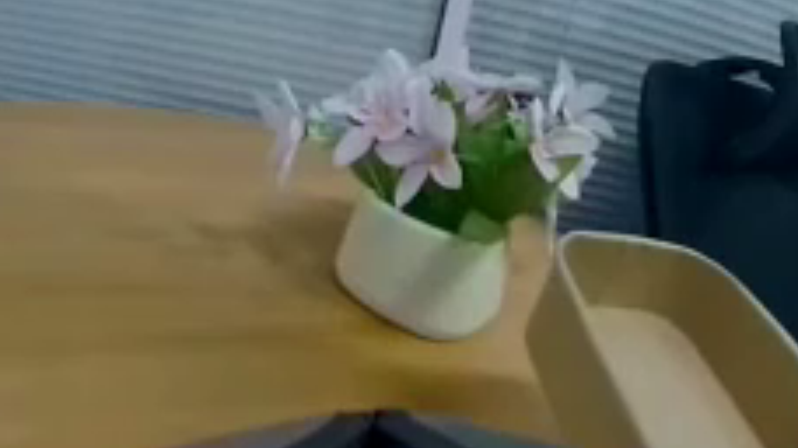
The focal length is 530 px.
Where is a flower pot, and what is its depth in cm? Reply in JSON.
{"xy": [411, 274], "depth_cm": 33.6}
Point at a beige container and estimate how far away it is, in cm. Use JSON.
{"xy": [659, 362], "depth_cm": 22.8}
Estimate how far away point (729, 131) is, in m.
0.528
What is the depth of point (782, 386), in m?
0.187
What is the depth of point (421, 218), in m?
0.333
